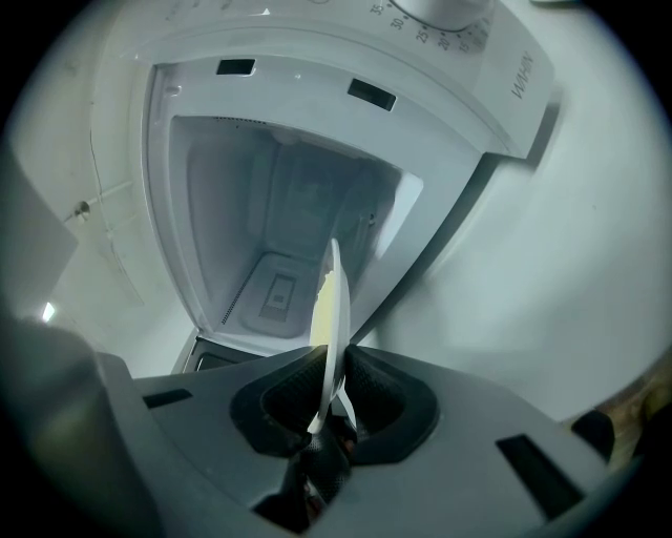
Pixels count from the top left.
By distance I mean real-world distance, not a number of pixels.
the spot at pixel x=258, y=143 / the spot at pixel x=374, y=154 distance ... 230 millimeters
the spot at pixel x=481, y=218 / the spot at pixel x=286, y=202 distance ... 357 millimeters
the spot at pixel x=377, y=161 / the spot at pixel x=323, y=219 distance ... 298 millimeters
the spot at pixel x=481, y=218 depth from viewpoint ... 89 millimeters
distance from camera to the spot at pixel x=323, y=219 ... 372 millimeters
